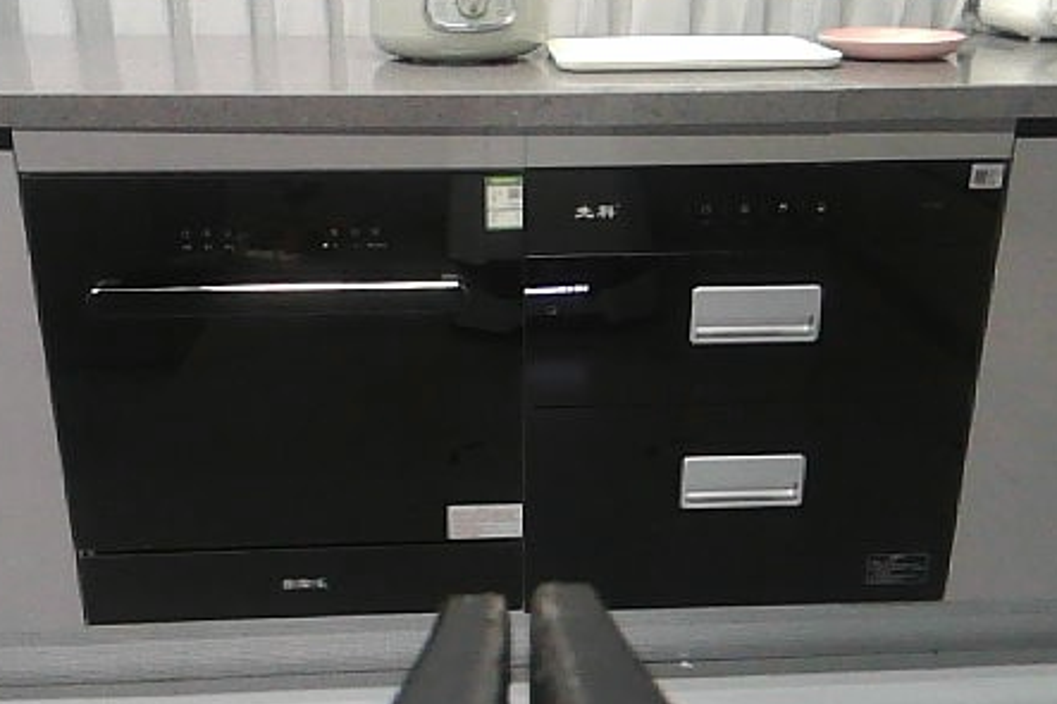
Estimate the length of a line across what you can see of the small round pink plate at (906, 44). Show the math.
True size: about 17.6 cm
Edges: (824, 44), (960, 44)
Size in pixels = 960 - 824 = 136 px
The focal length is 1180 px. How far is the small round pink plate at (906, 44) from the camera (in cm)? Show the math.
Distance = focal length * true size / size in pixels = 1180 * 17.6 / 136 = 152.7 cm
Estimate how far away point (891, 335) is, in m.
1.51
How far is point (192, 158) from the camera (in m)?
1.38
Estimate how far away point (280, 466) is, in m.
1.53
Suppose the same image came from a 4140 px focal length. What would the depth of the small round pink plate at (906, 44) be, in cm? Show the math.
Distance = focal length * true size / size in pixels = 4140 * 17.6 / 136 = 535.8 cm
